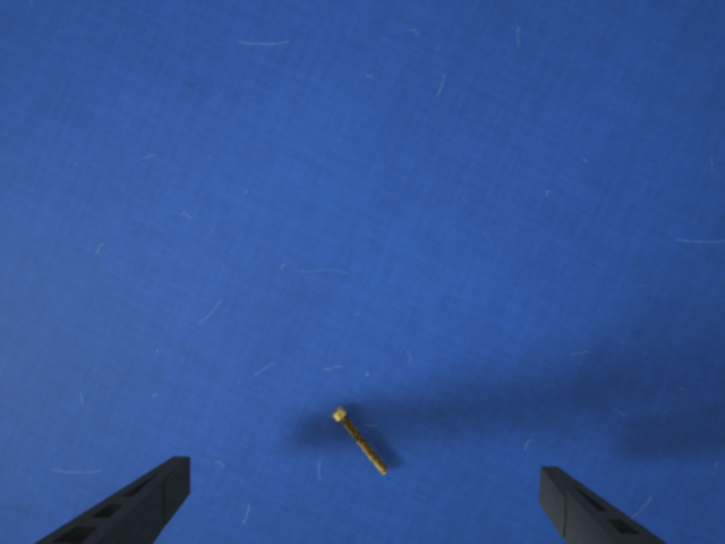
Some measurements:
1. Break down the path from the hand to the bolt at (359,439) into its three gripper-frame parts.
0.2cm to the left; 0.5cm up; 1.5cm forward
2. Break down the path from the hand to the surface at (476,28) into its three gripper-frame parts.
3.7cm to the right; 14.0cm up; 2.1cm forward
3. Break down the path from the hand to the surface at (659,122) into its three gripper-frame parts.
9.6cm to the right; 10.9cm up; 2.0cm forward
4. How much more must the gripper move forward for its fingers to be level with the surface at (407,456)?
approx. 1.8cm
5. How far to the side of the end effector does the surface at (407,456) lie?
1.4cm to the right
